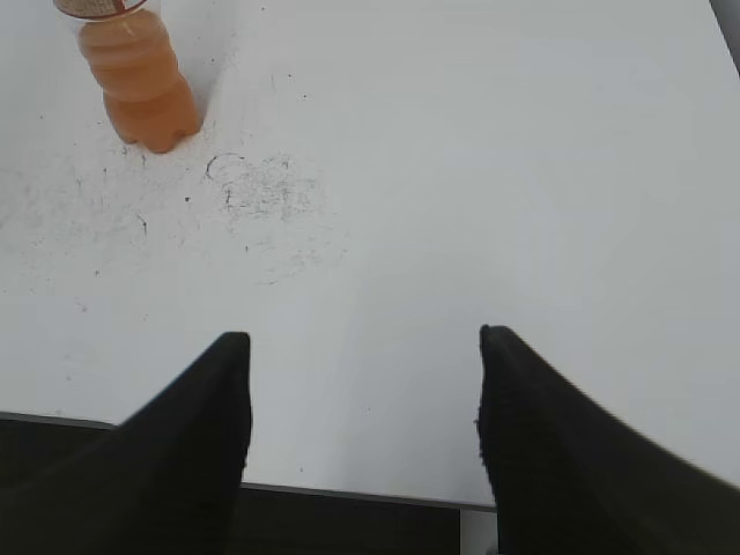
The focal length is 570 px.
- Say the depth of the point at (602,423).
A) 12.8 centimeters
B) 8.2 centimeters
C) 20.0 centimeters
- B
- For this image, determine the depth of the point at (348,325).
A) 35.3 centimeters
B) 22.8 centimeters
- A
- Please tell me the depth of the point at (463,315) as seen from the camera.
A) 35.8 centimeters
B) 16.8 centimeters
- A
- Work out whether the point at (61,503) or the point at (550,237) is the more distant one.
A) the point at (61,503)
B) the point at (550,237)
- B
